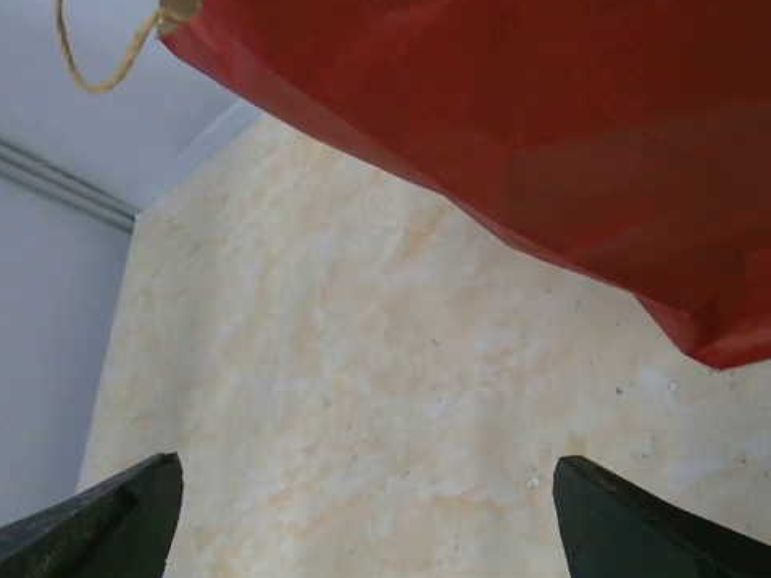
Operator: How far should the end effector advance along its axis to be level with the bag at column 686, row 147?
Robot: 7.3 centimeters
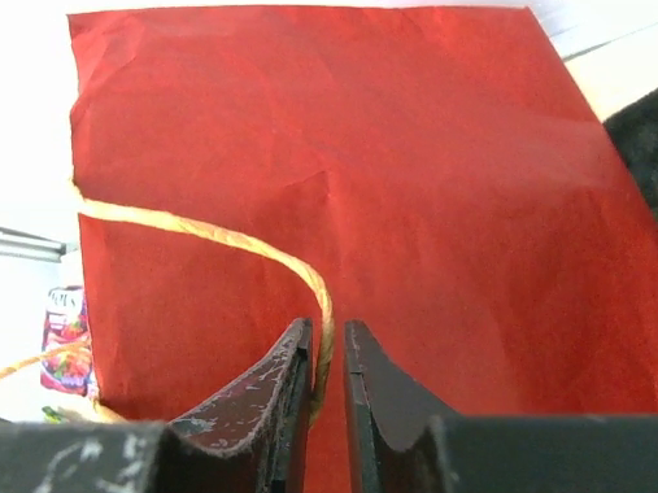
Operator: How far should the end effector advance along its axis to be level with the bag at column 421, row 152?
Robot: 10.7 centimeters
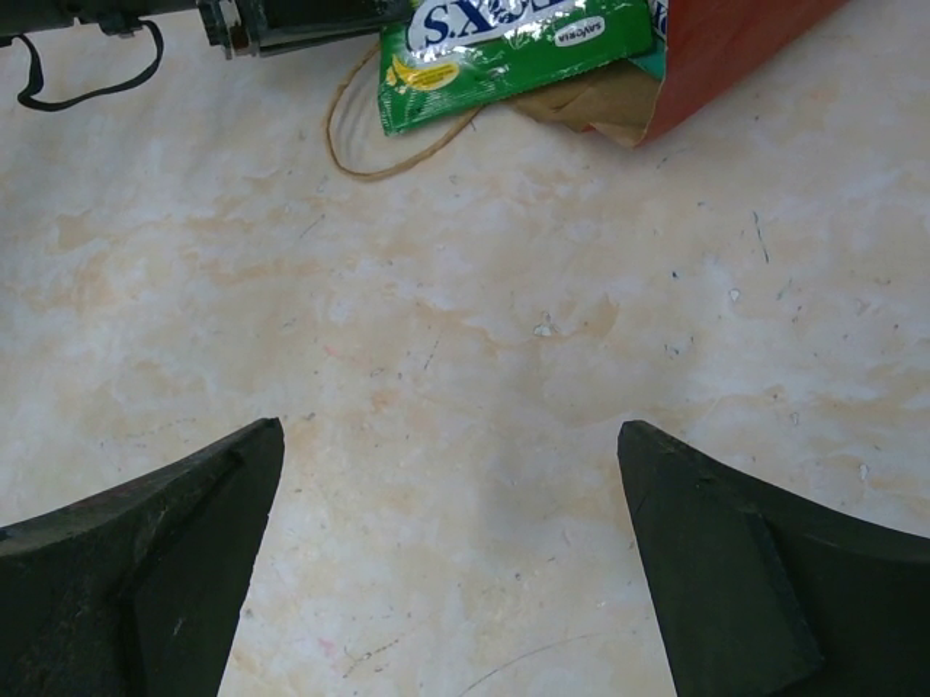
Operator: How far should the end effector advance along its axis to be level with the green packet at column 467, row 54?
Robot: 21.2 centimeters
